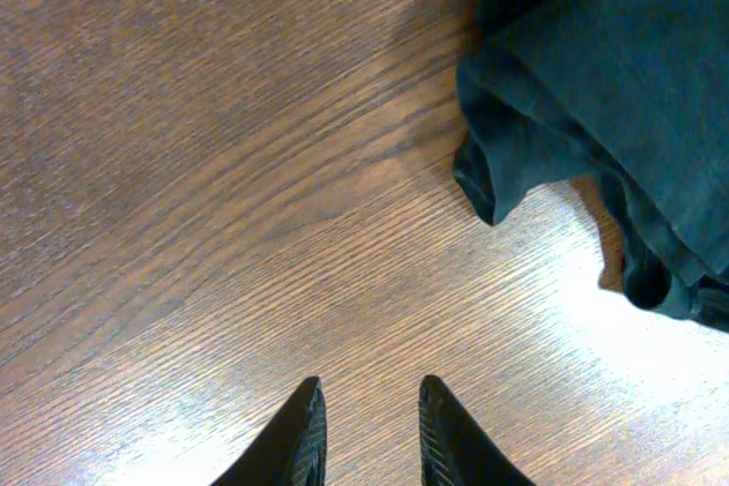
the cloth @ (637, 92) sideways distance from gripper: right: 9 centimeters
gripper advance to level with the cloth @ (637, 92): 9 centimeters
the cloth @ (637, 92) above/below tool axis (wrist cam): up: 5 centimeters
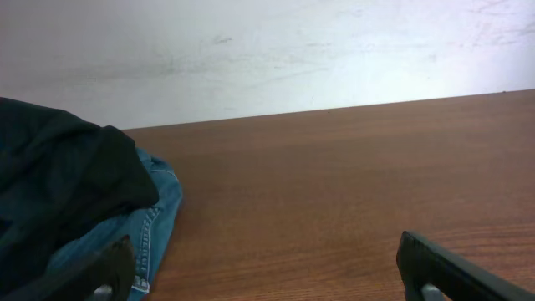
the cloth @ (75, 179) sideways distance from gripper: left: 16 centimeters
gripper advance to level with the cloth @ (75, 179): 12 centimeters
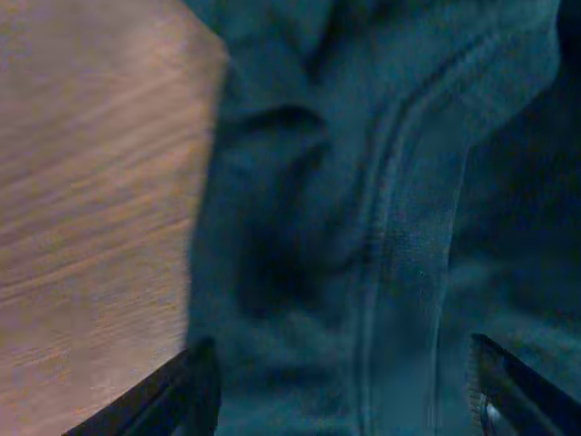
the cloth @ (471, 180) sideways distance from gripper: right: 4 centimeters
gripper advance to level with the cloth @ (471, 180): 4 centimeters
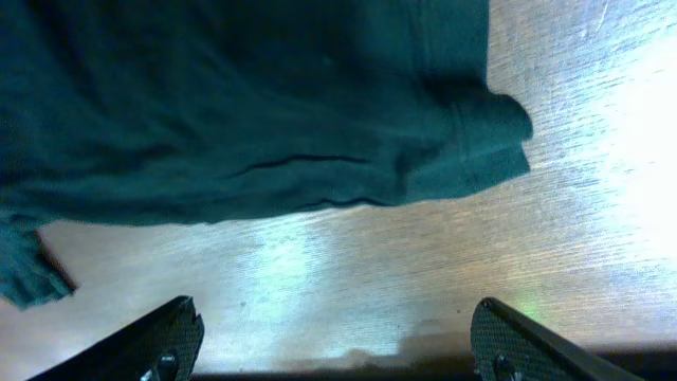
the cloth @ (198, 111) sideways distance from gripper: left: 7 centimeters
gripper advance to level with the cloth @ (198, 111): 10 centimeters
